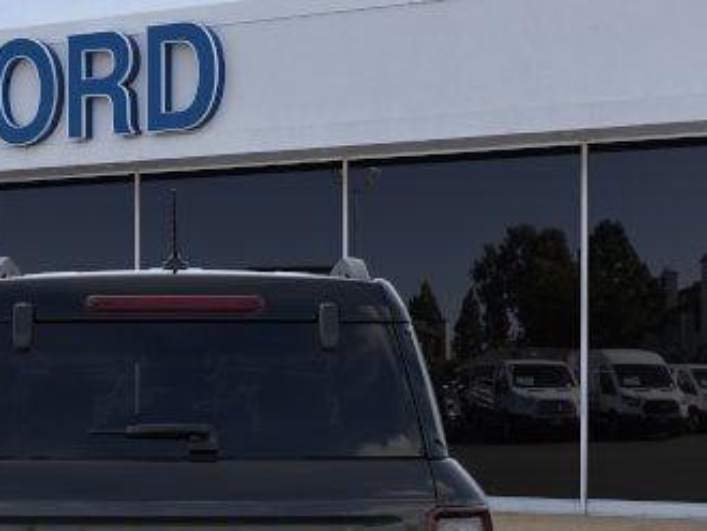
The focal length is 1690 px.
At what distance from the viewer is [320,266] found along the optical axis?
17.2 meters

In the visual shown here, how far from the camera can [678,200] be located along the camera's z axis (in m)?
16.0

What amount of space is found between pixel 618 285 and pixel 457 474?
39.0ft

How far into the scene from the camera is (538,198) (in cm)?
1650

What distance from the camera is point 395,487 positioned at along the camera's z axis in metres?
4.33

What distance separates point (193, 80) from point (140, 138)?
0.83m

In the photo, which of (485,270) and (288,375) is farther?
(485,270)

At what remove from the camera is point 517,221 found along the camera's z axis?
16.6 metres

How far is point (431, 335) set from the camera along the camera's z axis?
16.7m

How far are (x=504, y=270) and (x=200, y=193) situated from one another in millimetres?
3439

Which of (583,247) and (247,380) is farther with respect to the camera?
(583,247)

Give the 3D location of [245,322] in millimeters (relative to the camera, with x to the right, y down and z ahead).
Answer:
(-298, 156, 4673)

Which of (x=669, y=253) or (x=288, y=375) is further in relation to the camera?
(x=669, y=253)

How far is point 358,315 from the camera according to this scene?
15.5 ft

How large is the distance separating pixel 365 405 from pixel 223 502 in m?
0.54

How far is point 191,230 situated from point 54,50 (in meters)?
2.38

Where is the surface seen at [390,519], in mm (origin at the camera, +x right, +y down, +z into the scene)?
(96, 642, 4273)

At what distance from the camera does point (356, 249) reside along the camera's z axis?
17.2 metres

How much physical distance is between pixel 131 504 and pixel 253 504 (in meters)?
0.31

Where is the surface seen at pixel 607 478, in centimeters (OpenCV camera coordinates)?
(238, 201, 1613)

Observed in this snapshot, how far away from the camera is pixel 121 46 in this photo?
1743 cm
